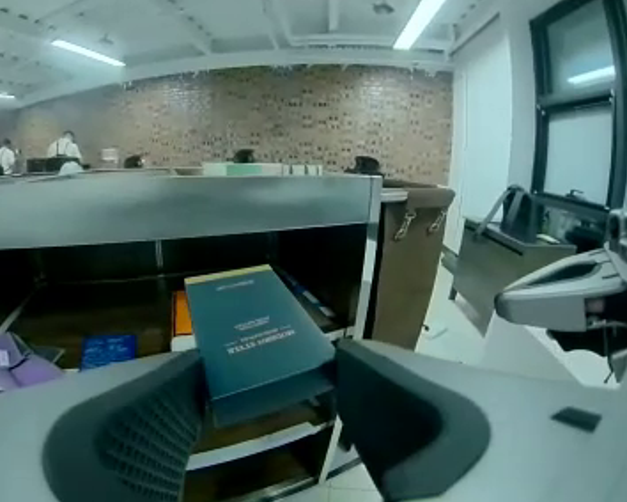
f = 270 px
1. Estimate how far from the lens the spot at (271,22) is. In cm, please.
roughly 227.6 centimetres
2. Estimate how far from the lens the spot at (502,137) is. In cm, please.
roughly 241.3 centimetres
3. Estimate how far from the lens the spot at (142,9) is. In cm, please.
roughly 185.7 centimetres
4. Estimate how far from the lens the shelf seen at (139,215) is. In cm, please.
roughly 26.5 centimetres
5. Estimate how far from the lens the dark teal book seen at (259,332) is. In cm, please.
roughly 10.0 centimetres
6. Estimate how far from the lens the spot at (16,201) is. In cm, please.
roughly 18.3 centimetres
